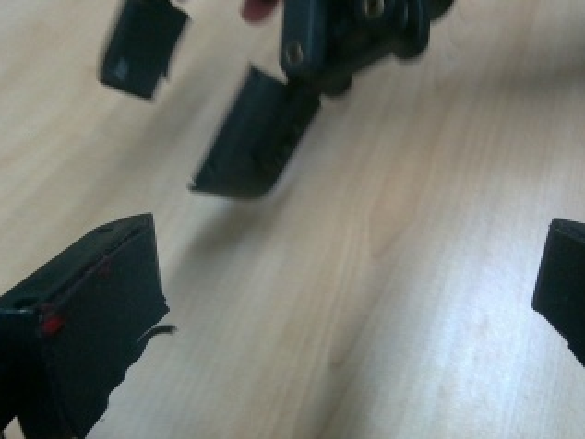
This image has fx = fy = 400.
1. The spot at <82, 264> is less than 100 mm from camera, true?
Yes.
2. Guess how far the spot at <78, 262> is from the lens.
Approx. 67 mm.
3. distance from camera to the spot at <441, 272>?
Approx. 200 mm.
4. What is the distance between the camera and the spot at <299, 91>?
Approx. 110 mm.
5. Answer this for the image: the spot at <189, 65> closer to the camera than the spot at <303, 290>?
No.
